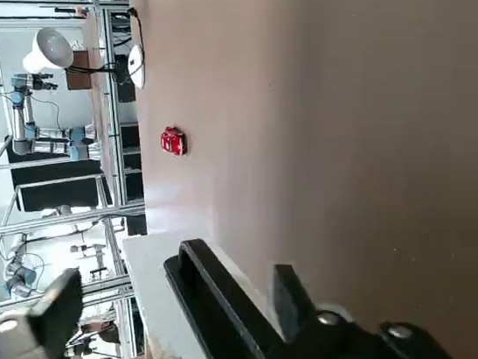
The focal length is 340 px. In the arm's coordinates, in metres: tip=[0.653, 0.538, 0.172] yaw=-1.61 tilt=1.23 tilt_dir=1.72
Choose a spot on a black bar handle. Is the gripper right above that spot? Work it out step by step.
Black bar handle: at (221, 298)
Going straight down, the gripper lands at: (445, 208)
Gap right in the image ≈ -0.006 m
Gap up in the image ≈ -0.028 m
Image right, in the arm's axes = (cos(yaw), sin(yaw)) = (cos(-1.61), sin(-1.61)) = (-0.039, -0.999)
Image up, in the arm's axes = (-sin(yaw), cos(yaw)) = (0.999, -0.039)
Move = gap right × image right + gap up × image up = -0.006 × (-0.039, -0.999) + (-0.028) × (0.999, -0.039) = (-0.028, 0.007) m
Target = tip + move = (0.653, 0.538) + (-0.028, 0.007) = (0.625, 0.545) m
Length of the move = √((-0.028)² + 0.007²) = 0.029 m
Lined up (within 0.02 m)? 0.029 ≥ 0.02, so no
